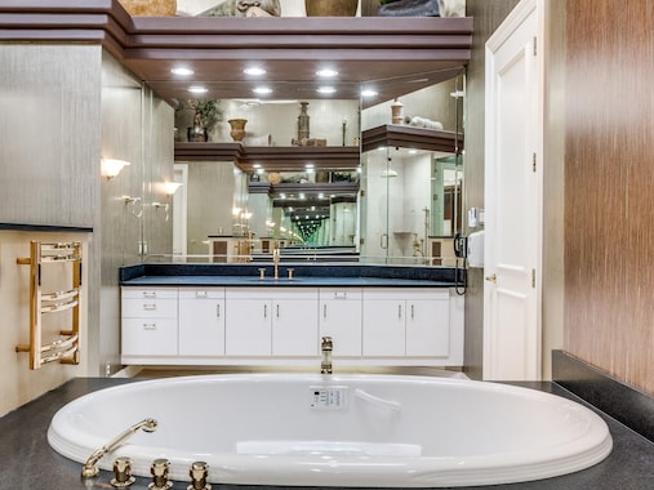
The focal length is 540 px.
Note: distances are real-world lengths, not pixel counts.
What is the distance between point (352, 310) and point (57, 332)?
2230 mm

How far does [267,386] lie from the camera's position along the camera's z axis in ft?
6.70

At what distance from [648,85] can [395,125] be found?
115 inches

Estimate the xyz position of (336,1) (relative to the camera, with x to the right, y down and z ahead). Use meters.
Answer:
(0.07, -1.82, 3.97)

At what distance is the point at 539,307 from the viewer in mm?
2321

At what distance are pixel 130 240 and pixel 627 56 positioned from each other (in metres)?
3.53

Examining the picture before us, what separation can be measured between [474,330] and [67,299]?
8.26ft

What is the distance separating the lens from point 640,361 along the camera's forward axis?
1.49 metres

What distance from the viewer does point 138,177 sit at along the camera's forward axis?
4.23 m

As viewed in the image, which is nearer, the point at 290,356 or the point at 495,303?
the point at 495,303

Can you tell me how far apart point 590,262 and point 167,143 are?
3.60 metres

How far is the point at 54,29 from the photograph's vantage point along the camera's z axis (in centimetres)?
341

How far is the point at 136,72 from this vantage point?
13.6ft

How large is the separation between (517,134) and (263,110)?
8.05ft

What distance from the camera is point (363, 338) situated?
3925 mm

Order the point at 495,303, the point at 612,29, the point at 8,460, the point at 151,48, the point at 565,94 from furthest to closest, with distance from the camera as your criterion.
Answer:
the point at 151,48
the point at 495,303
the point at 565,94
the point at 612,29
the point at 8,460

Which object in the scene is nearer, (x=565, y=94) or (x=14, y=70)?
(x=565, y=94)

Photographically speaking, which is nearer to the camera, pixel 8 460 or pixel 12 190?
pixel 8 460

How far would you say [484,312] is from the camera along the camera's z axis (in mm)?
3249

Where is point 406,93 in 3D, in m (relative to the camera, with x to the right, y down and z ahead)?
(0.64, -1.22, 4.27)

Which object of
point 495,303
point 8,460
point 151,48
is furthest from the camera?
point 151,48

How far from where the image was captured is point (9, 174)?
349 centimetres

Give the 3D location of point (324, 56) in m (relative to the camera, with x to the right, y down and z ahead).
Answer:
(-0.02, -1.37, 3.86)
